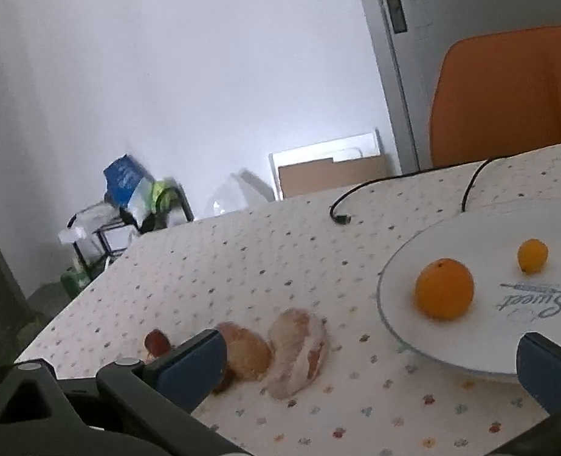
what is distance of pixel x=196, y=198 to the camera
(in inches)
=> Maybe 80.2 inches.
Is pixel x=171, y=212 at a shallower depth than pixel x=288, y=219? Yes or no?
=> No.
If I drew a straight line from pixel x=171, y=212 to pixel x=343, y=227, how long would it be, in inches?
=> About 64.1 inches.
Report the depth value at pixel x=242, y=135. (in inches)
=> It's about 73.0 inches away.
